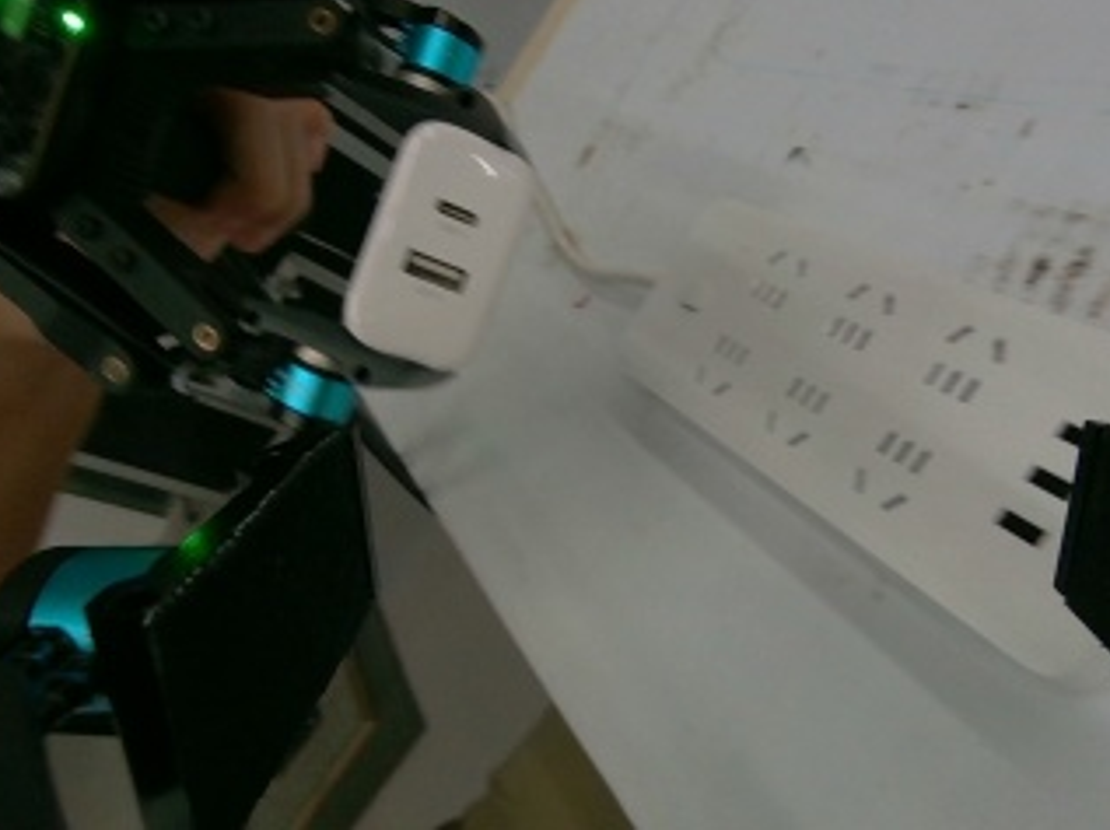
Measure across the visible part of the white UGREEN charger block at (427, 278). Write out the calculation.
True span ≈ 4.8 cm
Opposite edges: (400, 355), (477, 137)
Apparent span = √((477 - 400)² + (355 - 137)²) = 231 px
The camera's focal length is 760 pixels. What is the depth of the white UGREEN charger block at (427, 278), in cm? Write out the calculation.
Distance from the camera = focal length × true span / apparent span = 760 × 4.8 / 231 = 15.8 cm
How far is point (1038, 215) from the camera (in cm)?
25.7
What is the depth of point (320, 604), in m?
0.087
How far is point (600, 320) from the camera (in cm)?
39.9
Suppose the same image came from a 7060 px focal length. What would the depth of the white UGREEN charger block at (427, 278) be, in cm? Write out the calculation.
Distance from the camera = focal length × true span / apparent span = 7060 × 4.8 / 231 = 146.7 cm
